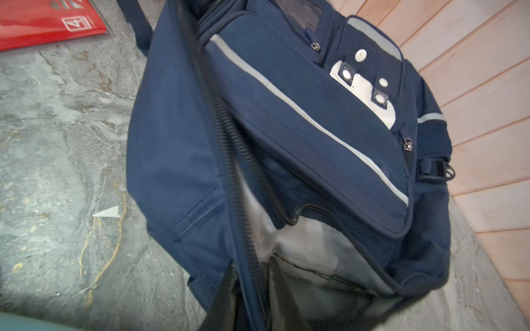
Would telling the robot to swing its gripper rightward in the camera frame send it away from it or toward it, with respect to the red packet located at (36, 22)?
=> Away from it
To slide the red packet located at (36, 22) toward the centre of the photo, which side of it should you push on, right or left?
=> Left
